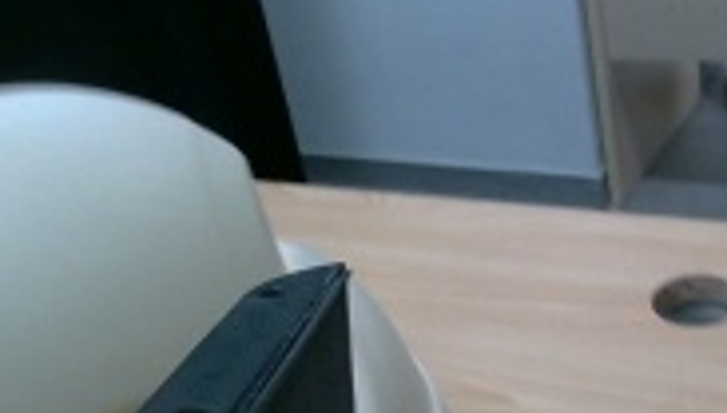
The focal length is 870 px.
Which of the spot at pixel (208, 49) and the spot at pixel (264, 224) is the camera farther from?
The spot at pixel (208, 49).
Of the two, the spot at pixel (1, 351) and the spot at pixel (669, 268), which is closest to the camera?
The spot at pixel (1, 351).
The spot at pixel (89, 109) is how far from the camera (cm)? Roughly is fine. Don't use digits.
Eighteen centimetres.
Estimate depth: the spot at pixel (236, 172). [cm] Roughly is fine. Don't use digits.
Eighteen centimetres.
Range to the spot at pixel (53, 129) (cm)? Roughly is fine. Don't use digits.
Seventeen centimetres.
How far is the spot at pixel (89, 109) located from the spot at pixel (1, 351) (cm)? Roughly is fine. Don't use digits.
Five centimetres.
